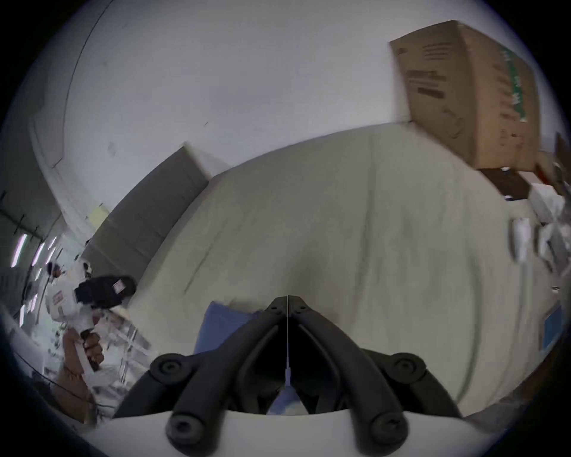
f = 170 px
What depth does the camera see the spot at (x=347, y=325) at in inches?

9.1

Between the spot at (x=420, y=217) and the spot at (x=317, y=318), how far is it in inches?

14.6

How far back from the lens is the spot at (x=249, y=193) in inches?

28.0

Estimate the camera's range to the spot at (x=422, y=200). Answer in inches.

12.9

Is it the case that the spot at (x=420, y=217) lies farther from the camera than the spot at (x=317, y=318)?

yes

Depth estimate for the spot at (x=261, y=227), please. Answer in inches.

19.8

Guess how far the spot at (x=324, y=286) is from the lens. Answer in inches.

11.7

